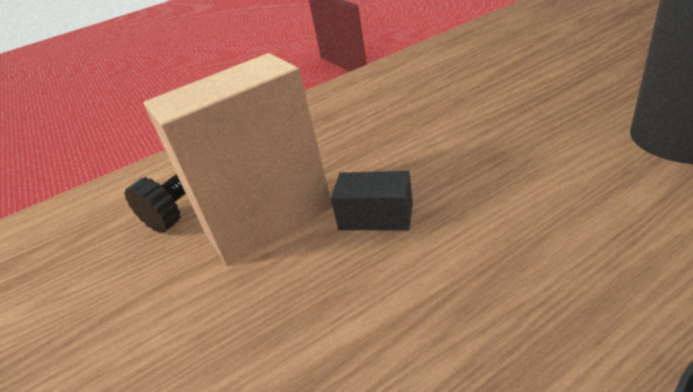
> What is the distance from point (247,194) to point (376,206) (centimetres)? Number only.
7.6
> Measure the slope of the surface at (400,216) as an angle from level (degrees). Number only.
90
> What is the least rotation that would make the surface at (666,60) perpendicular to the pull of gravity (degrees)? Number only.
90
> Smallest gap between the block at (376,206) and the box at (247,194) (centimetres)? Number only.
0.8
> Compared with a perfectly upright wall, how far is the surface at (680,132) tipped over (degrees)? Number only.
0
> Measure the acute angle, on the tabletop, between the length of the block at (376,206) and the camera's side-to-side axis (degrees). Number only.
11
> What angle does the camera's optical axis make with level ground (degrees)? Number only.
37
